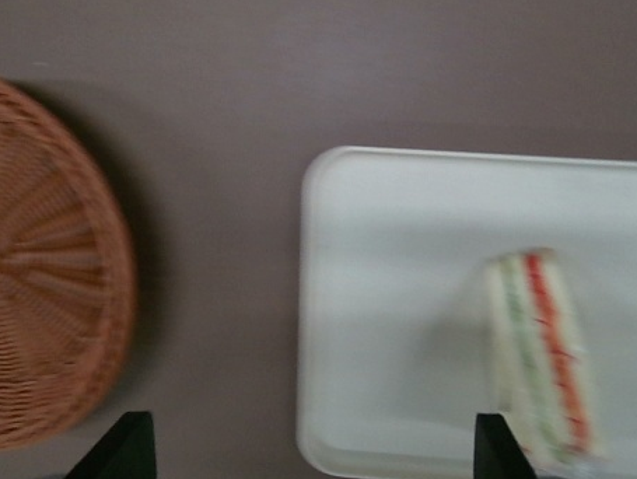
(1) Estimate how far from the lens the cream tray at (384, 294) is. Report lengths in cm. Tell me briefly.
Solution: Looks like 41.4 cm.
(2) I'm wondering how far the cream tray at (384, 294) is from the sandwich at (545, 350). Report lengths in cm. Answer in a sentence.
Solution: I'd say 12.2 cm.
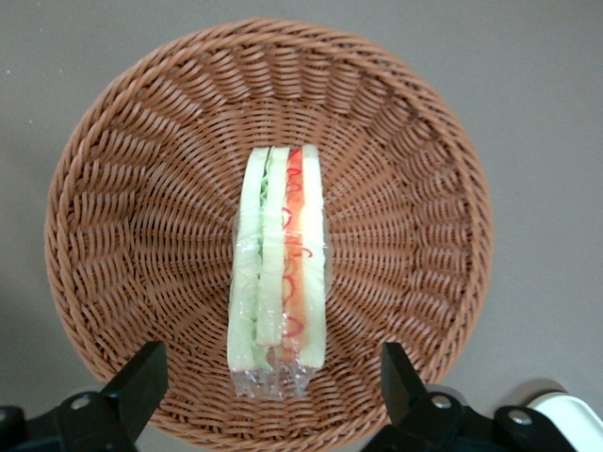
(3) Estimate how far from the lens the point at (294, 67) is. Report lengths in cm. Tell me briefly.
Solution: Looks like 24.2 cm.
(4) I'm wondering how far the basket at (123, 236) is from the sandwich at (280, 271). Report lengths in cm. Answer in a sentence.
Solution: I'd say 14.4 cm.
